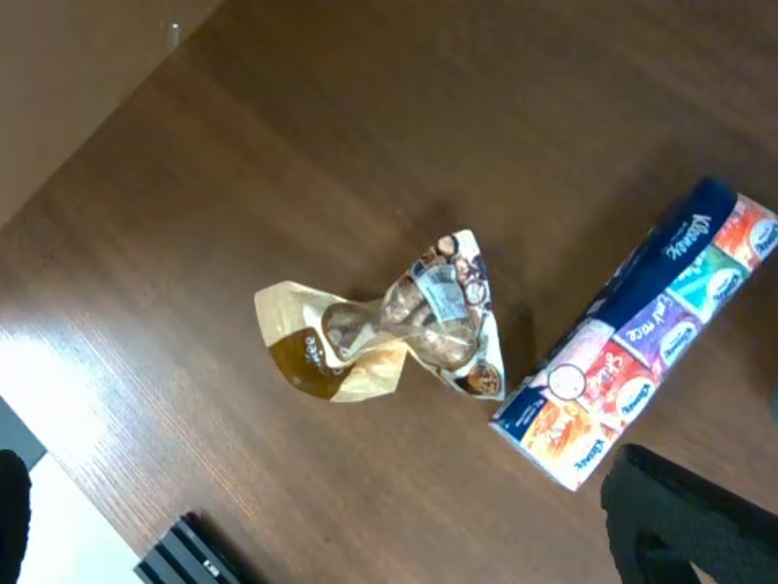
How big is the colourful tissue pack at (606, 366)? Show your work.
Physical span ≈ 26.4 cm
Edge pixels: (530, 459), (746, 199)
Apparent span = sqrt((746 - 530)^2 + (459 - 199)^2) = 338 px
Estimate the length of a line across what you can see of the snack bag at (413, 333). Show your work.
Physical span ≈ 18.0 cm
Edge pixels: (281, 372), (491, 311)
Apparent span = sqrt((491 - 281)^2 + (372 - 311)^2) = 219 px
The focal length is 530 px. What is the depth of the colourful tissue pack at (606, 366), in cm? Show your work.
Depth = focal length * physical span / apparent span = 530 * 26.4 / 338 = 41.4 cm
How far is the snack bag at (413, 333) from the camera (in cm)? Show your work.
Depth = focal length * physical span / apparent span = 530 * 18.0 / 219 = 43.6 cm
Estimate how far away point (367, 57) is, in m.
0.544
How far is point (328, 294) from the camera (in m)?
0.456
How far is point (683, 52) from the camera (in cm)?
50.3
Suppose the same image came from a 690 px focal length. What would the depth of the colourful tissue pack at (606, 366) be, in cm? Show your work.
Depth = focal length * physical span / apparent span = 690 * 26.4 / 338 = 53.9 cm
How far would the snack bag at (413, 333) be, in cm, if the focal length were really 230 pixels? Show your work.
Depth = focal length * physical span / apparent span = 230 * 18.0 / 219 = 18.9 cm
